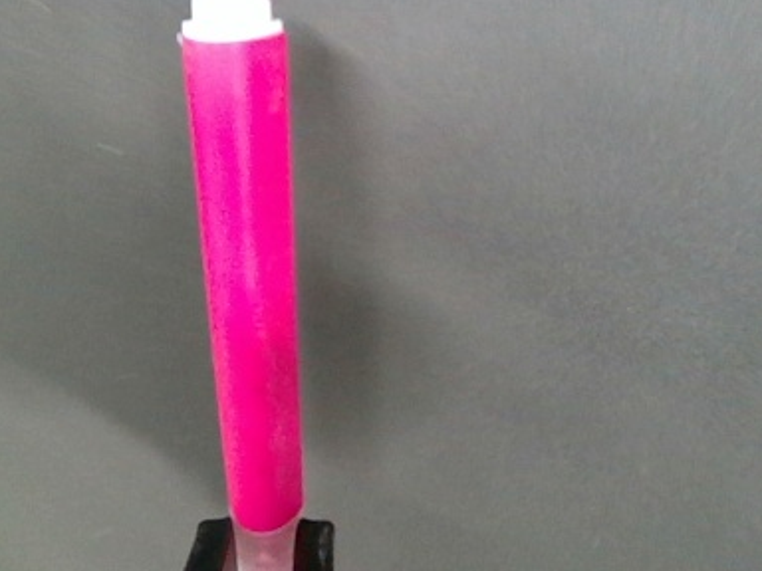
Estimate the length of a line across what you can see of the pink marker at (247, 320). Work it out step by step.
Actual span ≈ 1.5 cm
Edges: (208, 325), (297, 315)
Span in the image = √((297 - 208)² + (325 - 315)²) = 90 px
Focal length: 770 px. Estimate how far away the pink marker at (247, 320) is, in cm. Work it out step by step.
Depth = focal length · actual span / span in the image = 770 · 1.5 / 90 = 12.8 cm
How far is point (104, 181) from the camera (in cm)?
16.2
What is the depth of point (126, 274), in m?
0.172
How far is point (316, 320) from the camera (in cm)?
16.5
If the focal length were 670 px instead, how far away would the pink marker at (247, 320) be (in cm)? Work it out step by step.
Depth = focal length · actual span / span in the image = 670 · 1.5 / 90 = 11.2 cm
